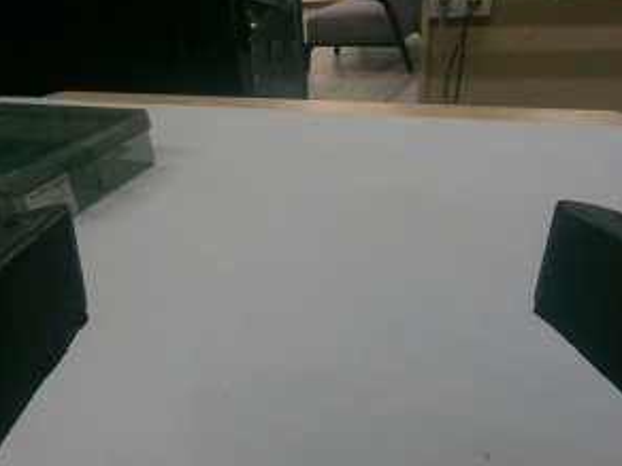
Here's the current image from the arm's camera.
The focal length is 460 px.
**Question:** How much more distant from the viewpoint is the spot at pixel (444, 75) than the spot at pixel (414, 301)? (Unit: cm)
**Answer:** 130.6

**Question:** Which has the lower depth value, the spot at pixel (154, 428) or the box located at (7, 152)?
**Answer:** spot at pixel (154, 428)

**Question:** If I'm looking through this camera, how far away is the spot at pixel (322, 86)? (Unit: cm)
**Answer:** 319.9

**Question:** Tell me how far into the scene the spot at pixel (192, 175) sits, measured from the camera. (Unit: cm)
**Answer:** 36.2

**Question:** Order the spot at pixel (508, 235) and the spot at pixel (331, 7) by distance to the camera: which is closest?
**Answer:** spot at pixel (508, 235)

**Question:** What distance is there between the box located at (7, 152) and the spot at pixel (414, 301)? (Unit: cm)
**Answer:** 29.7

